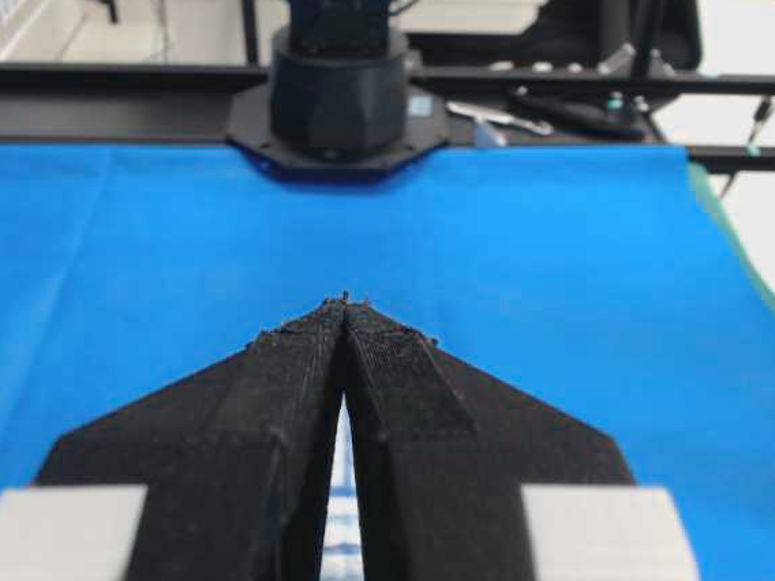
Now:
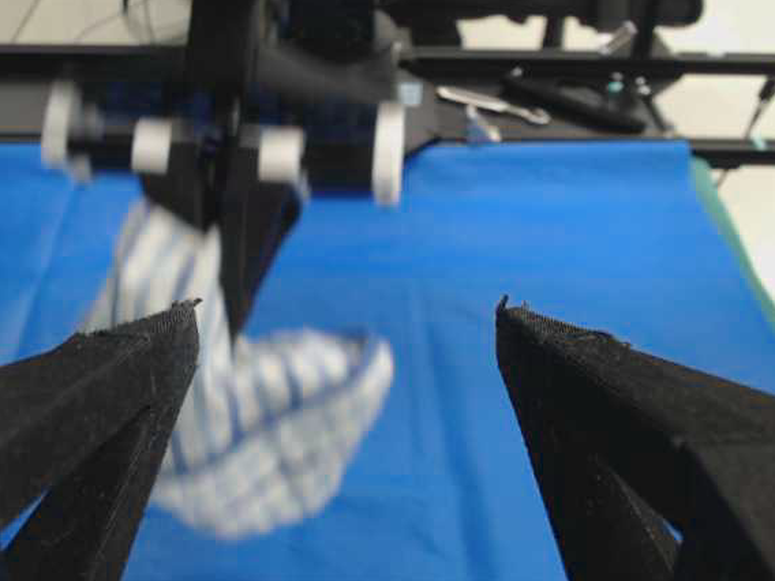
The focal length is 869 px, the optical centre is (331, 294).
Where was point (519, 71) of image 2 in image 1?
[524, 90]
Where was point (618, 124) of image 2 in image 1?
[618, 134]
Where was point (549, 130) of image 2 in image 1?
[552, 138]
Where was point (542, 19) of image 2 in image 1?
[547, 64]
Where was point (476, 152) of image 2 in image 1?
[485, 155]
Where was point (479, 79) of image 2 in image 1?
[487, 97]
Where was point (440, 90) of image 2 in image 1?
[449, 105]
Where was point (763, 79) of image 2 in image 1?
[758, 100]
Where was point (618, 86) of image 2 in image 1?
[618, 103]
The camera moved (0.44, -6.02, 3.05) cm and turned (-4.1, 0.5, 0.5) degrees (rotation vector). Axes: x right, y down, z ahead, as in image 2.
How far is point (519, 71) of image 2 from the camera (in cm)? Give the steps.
In image 1: (524, 90)
Lens distortion: small
With the camera's turn undone = (524, 90) rotated by (4.1, -0.5, -0.5) degrees = (518, 22)
Shift in y = 22 - 71 = -49 px
Pixels from centre = 22 - 294 = -272 px
Depth = (focal length * move down - pixels from centre * move ahead) / shift = (869 * (-6.02) - (-272) * 3.05) / (-49) = (-5231.38 - (-829.6)) / (-49) = -4401.78 / (-49) = 89.8 cm
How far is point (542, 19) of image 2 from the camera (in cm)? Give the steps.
In image 1: (547, 64)
Lens distortion: small
With the camera's turn undone = (547, 64) rotated by (4.1, -0.5, -0.5) degrees = (541, -5)
Shift in y = -5 - 19 = -24 px
Pixels from centre = -5 - 294 = -299 px
Depth = (focal length * move down - pixels from centre * move ahead) / shift = (869 * (-6.02) - (-299) * 3.05) / (-24) = (-5231.38 - (-911.95)) / (-24) = -4319.43 / (-24) = 180.0 cm
